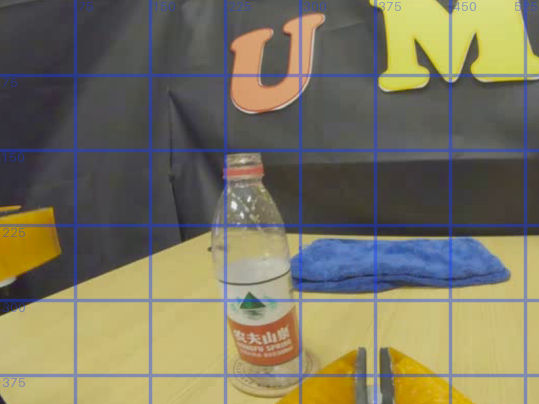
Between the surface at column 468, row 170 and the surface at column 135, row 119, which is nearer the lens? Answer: The surface at column 468, row 170 is nearer.
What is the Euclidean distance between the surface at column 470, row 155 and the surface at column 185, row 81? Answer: ~34.3 inches
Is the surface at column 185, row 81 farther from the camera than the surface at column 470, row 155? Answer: yes
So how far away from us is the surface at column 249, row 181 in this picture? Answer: 9.5 inches from the camera.
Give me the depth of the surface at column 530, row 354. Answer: Roughly 8.3 inches.
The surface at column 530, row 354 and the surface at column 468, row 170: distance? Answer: Just about 17.4 inches.
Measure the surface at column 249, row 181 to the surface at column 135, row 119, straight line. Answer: Roughly 33.5 inches.
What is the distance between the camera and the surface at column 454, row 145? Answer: About 22.1 inches from the camera.
